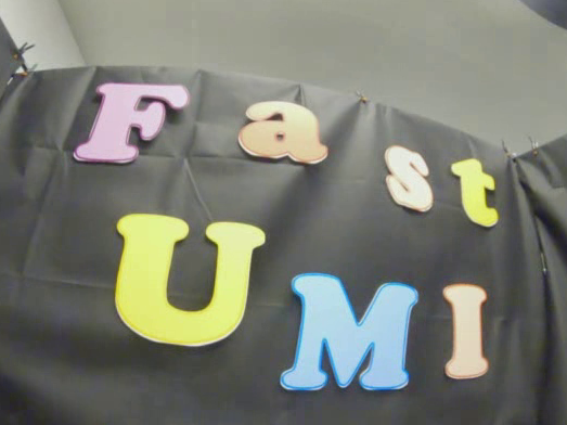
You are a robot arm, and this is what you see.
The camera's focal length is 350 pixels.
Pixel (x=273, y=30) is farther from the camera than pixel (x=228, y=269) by 140.2 cm.
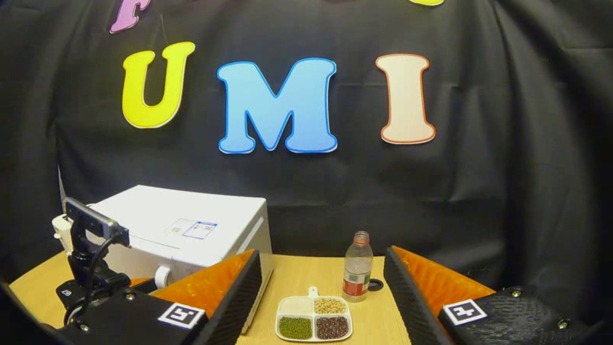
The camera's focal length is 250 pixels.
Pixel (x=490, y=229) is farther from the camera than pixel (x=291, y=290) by 8.2 cm.
